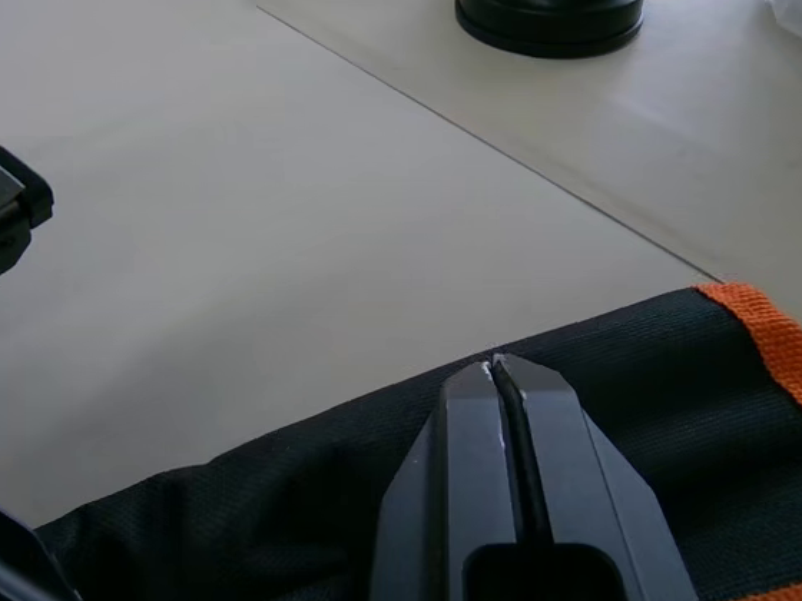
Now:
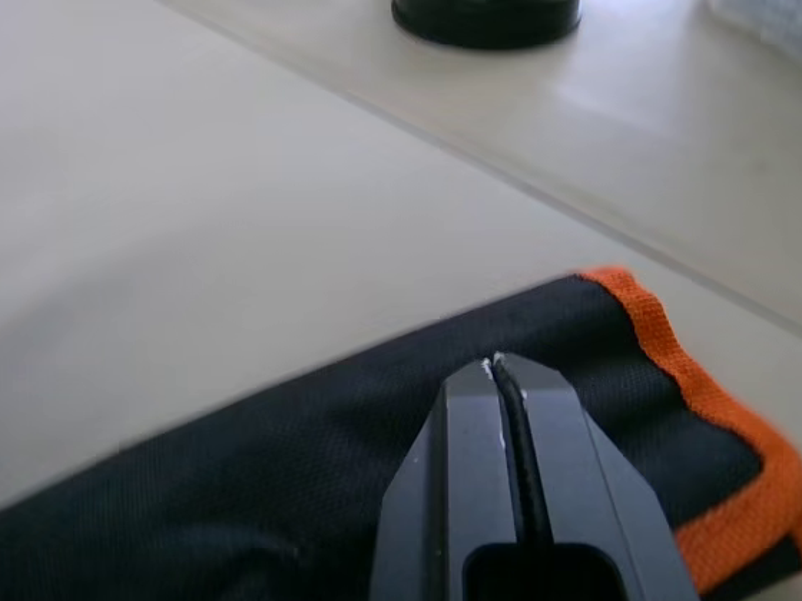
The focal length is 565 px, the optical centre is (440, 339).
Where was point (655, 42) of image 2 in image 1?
[716, 49]
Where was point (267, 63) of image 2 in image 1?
[337, 63]
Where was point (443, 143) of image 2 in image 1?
[507, 153]
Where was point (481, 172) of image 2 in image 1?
[544, 184]
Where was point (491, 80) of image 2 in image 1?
[553, 87]
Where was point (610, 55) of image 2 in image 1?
[671, 62]
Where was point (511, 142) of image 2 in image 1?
[573, 153]
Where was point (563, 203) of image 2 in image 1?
[622, 219]
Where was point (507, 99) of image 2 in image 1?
[569, 108]
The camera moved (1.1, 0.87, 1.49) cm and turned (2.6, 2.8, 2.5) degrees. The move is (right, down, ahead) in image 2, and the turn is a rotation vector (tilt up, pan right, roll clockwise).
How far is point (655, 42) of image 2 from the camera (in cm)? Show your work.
In image 1: (716, 49)
Lens distortion: small
Without the rotation = (716, 49) rotated by (-2.6, -2.8, -2.5) degrees = (665, 76)
Shift in y = 76 − 42 = 34 px
Pixels from centre = 76 − 339 = -263 px
Depth = (focal length × move down − pixels from centre × move ahead) / shift = (565 × 0.87 − (-263) × 1.49) / 34 = (491.55 − (-391.87)) / 34 = 883.42 / 34 = 26.0 cm
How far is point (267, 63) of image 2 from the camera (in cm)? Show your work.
In image 1: (337, 63)
Lens distortion: small
Without the rotation = (337, 63) rotated by (-2.6, -2.8, -2.5) degrees = (299, 97)
Shift in y = 97 − 63 = 34 px
Pixels from centre = 97 − 339 = -242 px
Depth = (focal length × move down − pixels from centre × move ahead) / shift = (565 × 0.87 − (-242) × 1.49) / 34 = (491.55 − (-360.58)) / 34 = 852.13 / 34 = 25.1 cm
